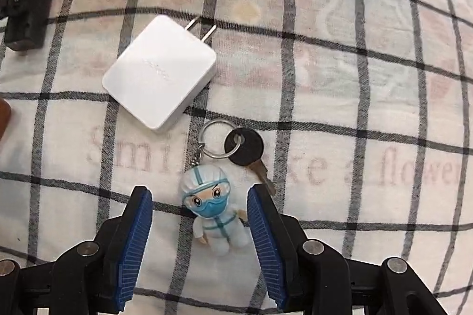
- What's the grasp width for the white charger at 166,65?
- Approximately 0.053 metres.
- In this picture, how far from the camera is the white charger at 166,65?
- Roughly 0.150 metres from the viewpoint.
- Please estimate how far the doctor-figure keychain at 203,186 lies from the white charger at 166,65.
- It comes to 0.065 metres.
